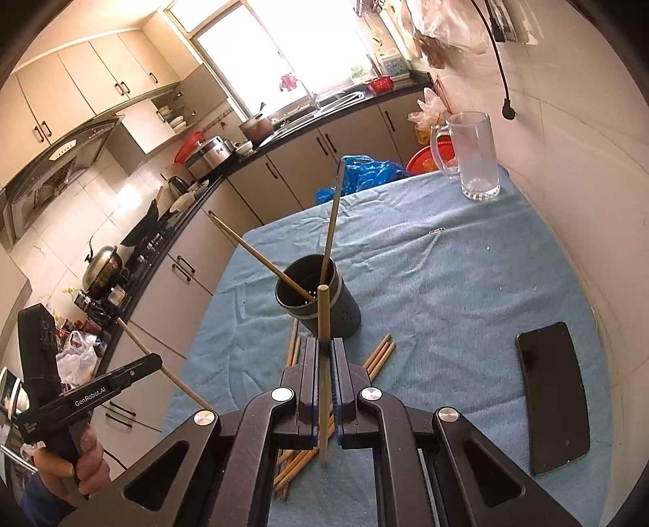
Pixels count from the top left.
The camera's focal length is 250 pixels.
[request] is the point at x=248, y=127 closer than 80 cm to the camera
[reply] No
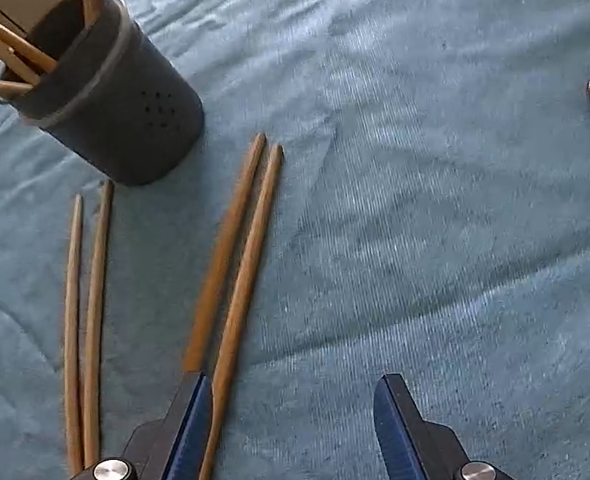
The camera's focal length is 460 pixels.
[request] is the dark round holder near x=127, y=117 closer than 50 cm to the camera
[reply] Yes
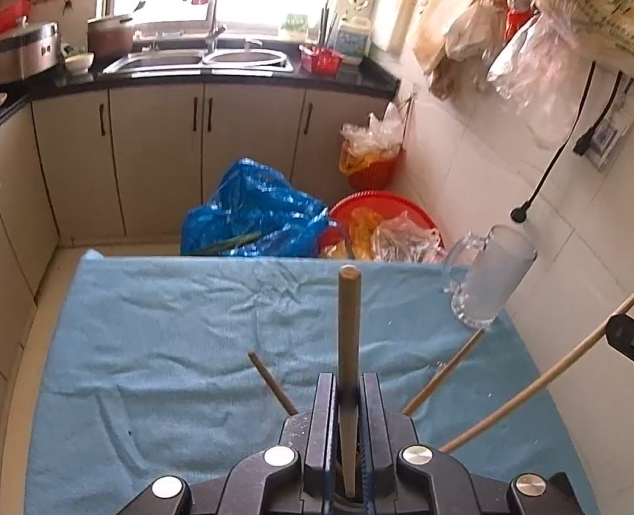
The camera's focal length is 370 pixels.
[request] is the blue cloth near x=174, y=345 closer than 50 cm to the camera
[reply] Yes
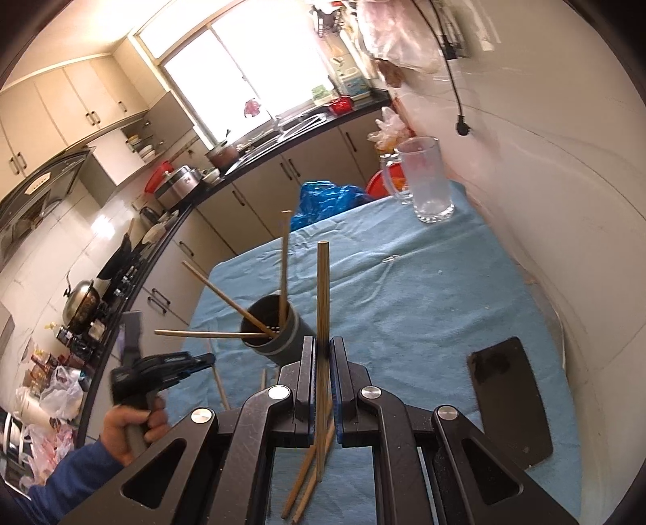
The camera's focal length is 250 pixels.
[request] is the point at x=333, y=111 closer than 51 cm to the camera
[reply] No
